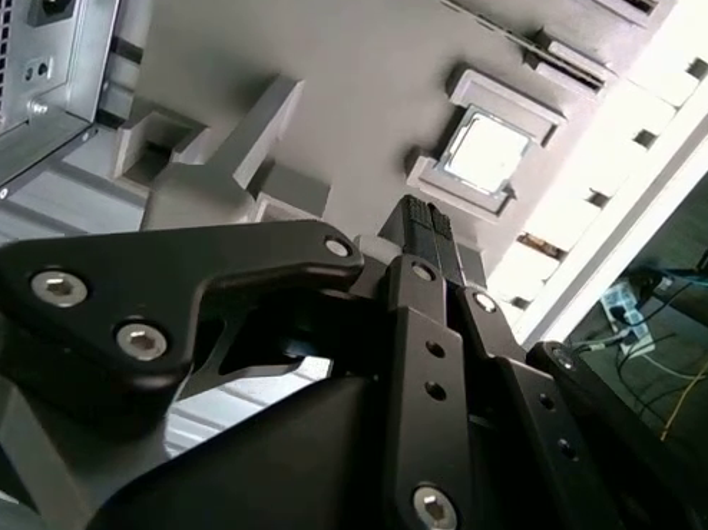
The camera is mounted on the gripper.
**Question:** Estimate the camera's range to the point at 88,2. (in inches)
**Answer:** 10.6 in

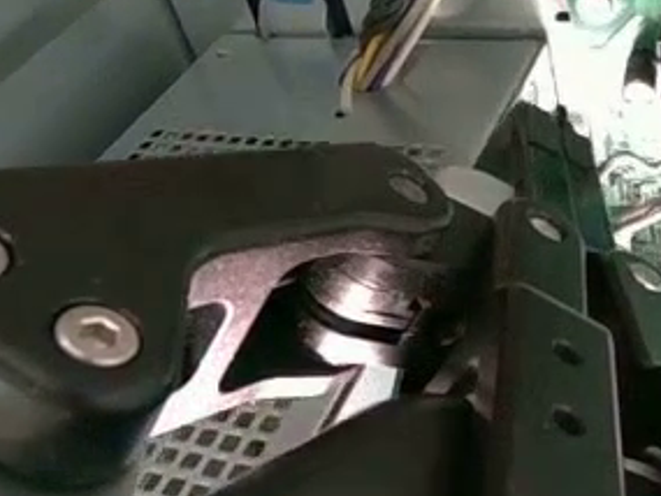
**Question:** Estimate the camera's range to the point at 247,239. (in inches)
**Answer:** 3.8 in

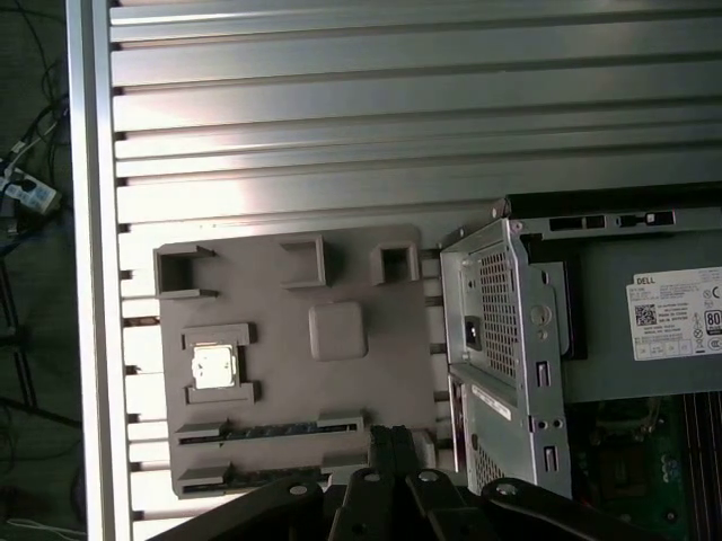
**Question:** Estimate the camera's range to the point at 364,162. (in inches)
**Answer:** 15.0 in

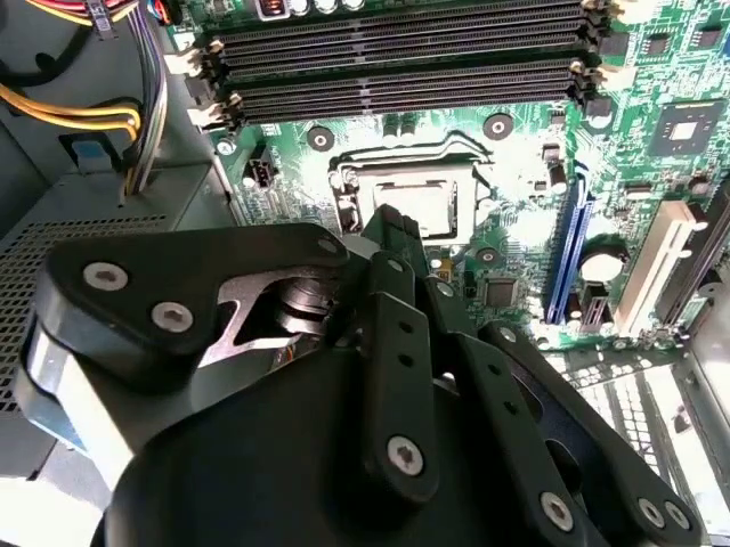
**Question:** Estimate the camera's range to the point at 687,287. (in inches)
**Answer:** 8.9 in

